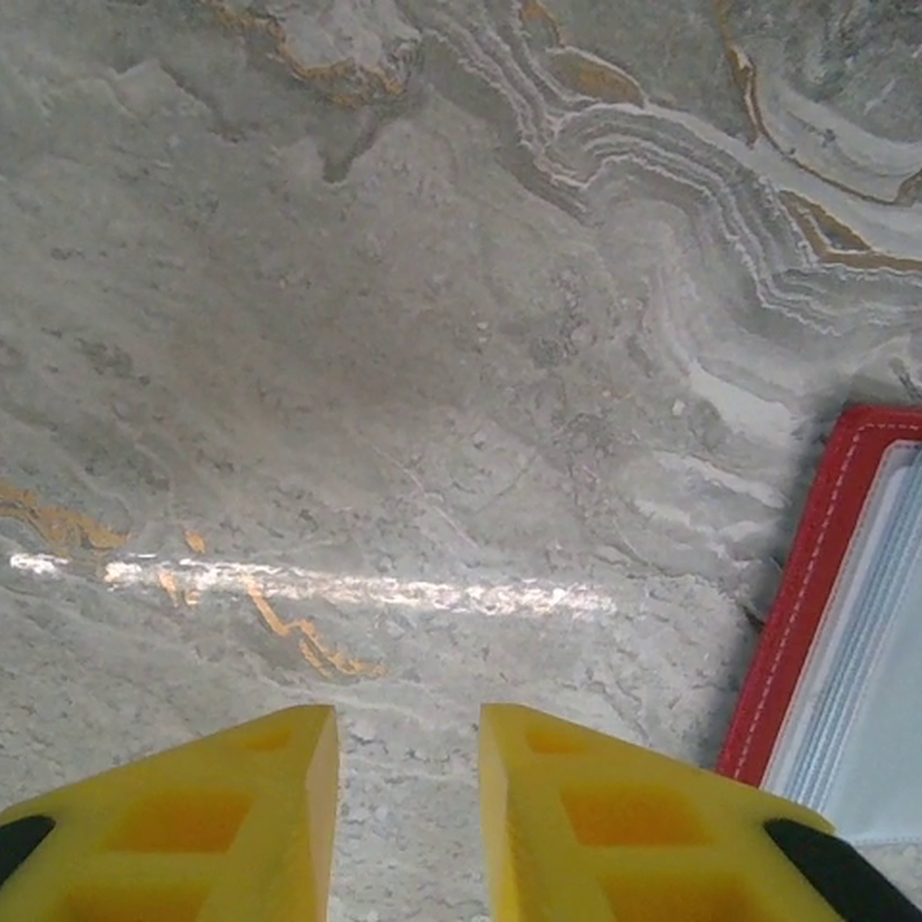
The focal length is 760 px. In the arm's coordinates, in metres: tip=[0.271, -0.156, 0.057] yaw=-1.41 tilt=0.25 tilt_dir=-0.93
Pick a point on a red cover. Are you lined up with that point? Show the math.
Red cover: pixel (863, 433)
Where the gripper would land: (350, 578)
Error right in the image ~ 0.096 m
Error up in the image ~ 0.022 m
Image right, in the arm's axes = (cos(yaw), sin(yaw)) = (cos(-1.41), sin(-1.41)) = (0.160, -0.987)
Image up, in the arm's axes = (-sin(yaw), cos(yaw)) = (0.987, 0.160)
Move = error right * image right + error up * image up = 0.096 * (0.160, -0.987) + 0.022 * (0.987, 0.160) = (0.037, -0.091) m
New position = tip + move = (0.271, -0.156) + (0.037, -0.091) = (0.308, -0.247) m
Length of the move = sqrt(0.037**2 + (-0.091)**2) = 0.098 m
Lined up (within 0.02 m)? 0.098 >= 0.02, so no
